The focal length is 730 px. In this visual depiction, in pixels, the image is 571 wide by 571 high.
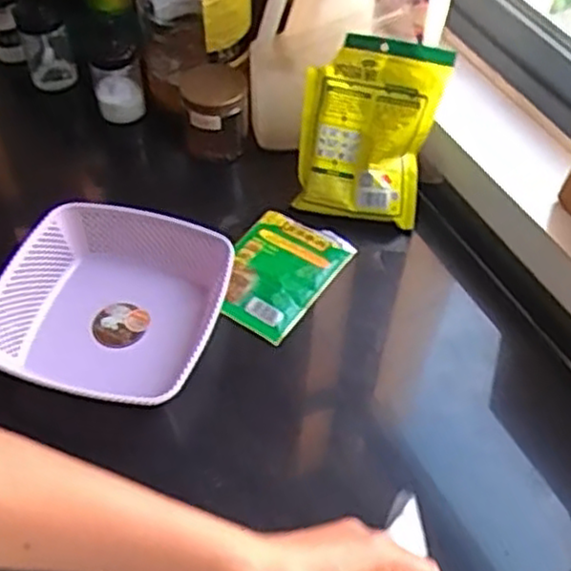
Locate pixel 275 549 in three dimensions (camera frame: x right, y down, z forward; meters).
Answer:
(-0.006, 0.155, 0.429)

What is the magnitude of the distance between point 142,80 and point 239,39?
156 millimetres

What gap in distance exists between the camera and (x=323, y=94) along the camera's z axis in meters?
0.862

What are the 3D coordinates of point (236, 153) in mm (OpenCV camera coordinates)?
(-66, -177, 979)

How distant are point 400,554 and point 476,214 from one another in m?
0.537

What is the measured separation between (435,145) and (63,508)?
63.9 cm

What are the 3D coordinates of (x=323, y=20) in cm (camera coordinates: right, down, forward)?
(4.3, -30.1, 83.2)

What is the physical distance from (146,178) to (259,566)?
0.911 meters

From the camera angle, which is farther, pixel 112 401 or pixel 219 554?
pixel 112 401

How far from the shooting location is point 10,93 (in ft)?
3.854

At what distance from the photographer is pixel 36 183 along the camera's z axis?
119.7 centimetres

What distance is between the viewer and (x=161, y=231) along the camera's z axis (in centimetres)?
83.9

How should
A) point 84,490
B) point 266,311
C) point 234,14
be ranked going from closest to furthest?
point 84,490, point 266,311, point 234,14

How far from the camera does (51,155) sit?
1149 millimetres

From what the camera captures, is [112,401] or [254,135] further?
[254,135]

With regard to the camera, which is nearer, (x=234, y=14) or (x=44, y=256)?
(x=44, y=256)

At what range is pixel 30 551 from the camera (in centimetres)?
39.6

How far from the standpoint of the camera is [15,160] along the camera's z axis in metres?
1.162

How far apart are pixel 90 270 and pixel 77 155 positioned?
1.134 ft

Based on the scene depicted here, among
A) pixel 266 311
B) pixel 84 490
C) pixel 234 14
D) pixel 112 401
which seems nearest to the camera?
pixel 84 490

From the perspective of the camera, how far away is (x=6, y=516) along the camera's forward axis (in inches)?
15.14

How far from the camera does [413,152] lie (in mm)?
883

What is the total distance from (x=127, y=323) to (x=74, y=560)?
42.7 centimetres
